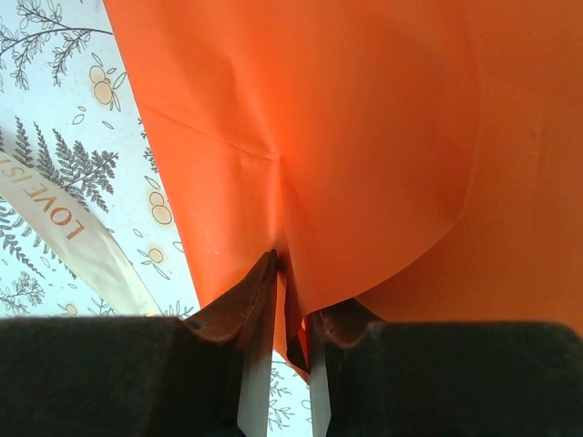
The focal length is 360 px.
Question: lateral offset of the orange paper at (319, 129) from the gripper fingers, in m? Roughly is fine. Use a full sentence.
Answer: The off-center distance of the orange paper at (319, 129) from the gripper centerline is 0.01 meters right.

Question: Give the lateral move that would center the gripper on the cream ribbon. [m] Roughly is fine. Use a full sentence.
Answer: The left/right gap between the gripper fingers and the cream ribbon measures 0.11 meters left.

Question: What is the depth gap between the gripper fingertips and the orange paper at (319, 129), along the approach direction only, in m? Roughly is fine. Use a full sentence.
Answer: Counting only the direction the gripper points, the orange paper at (319, 129) is ahead of the jaw tips by 0.02 meters.

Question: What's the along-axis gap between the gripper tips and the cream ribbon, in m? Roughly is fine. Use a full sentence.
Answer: The forward offset of the cream ribbon from the gripper's fingertips along the approach axis is 0.03 meters.

